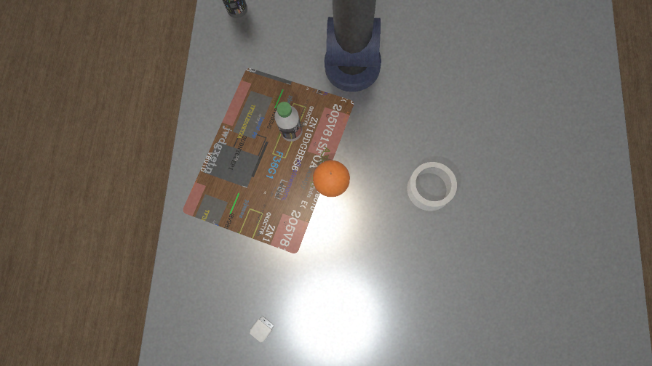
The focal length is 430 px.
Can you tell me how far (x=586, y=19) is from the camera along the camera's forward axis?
3.458 feet

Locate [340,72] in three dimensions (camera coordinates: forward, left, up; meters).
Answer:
(1.009, -0.035, 0.259)

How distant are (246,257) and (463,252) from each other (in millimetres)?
473

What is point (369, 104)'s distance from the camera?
1024mm

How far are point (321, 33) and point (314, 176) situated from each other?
0.393 meters

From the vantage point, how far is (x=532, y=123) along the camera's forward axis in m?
0.994

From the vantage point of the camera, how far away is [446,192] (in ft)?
3.153

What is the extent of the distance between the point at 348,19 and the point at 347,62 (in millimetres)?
168

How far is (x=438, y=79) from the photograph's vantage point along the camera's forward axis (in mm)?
1032

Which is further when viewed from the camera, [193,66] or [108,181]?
[108,181]

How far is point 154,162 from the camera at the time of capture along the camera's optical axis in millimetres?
1729

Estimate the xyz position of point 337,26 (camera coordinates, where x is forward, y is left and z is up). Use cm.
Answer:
(82.1, -2.2, 30.0)

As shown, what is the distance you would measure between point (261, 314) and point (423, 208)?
418 mm

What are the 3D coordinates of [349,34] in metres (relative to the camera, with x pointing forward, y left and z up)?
(0.821, -0.045, 0.285)

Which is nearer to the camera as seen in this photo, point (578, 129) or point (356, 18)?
point (356, 18)

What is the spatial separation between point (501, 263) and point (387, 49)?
566 millimetres

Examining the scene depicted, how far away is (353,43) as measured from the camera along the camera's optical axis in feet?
2.815

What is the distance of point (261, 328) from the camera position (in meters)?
0.898

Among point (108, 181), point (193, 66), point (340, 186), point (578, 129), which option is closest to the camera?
point (340, 186)

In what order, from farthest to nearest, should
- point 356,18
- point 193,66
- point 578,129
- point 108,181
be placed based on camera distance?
point 108,181
point 193,66
point 578,129
point 356,18

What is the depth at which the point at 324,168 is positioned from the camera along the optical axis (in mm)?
914

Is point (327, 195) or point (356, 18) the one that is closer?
point (356, 18)

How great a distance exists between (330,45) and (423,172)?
1.123 feet
